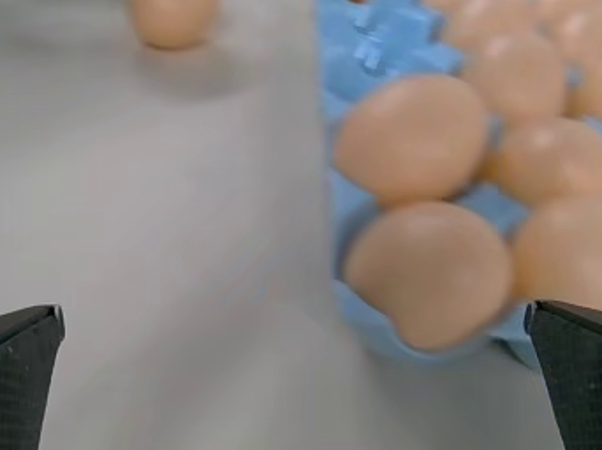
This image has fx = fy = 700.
### Quick one: is the egg @ <432, 262> under 1 inch wide? (yes/no)
no

### Along the viewing direction, how far away is the egg @ <432, 262>? No need to be exact.
roughly 7 inches

